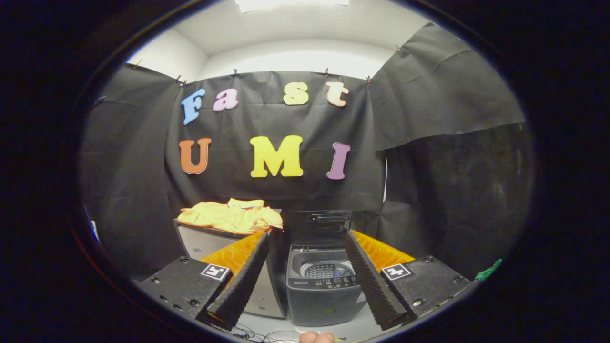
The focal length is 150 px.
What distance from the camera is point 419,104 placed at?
498 millimetres

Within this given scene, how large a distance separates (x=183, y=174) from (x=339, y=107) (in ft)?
4.605

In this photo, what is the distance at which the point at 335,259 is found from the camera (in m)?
0.609

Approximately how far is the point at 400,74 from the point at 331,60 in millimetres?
768

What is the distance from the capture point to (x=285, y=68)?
99.0 cm

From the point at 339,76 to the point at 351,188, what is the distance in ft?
3.563

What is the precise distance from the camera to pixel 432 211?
598mm

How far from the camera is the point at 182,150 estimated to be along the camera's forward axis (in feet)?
3.130

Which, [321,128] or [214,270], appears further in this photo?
[321,128]

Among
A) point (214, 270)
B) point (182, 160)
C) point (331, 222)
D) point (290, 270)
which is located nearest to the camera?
point (214, 270)

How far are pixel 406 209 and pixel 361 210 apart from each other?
333 mm

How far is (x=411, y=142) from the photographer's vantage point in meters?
0.648

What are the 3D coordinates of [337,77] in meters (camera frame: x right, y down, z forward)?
(0.236, -0.931, 1.040)

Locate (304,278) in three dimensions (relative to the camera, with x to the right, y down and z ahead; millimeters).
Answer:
(-17, 457, 444)

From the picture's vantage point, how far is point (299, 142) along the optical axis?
3.331 feet

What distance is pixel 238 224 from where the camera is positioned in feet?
1.459

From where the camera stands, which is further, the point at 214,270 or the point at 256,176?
the point at 256,176
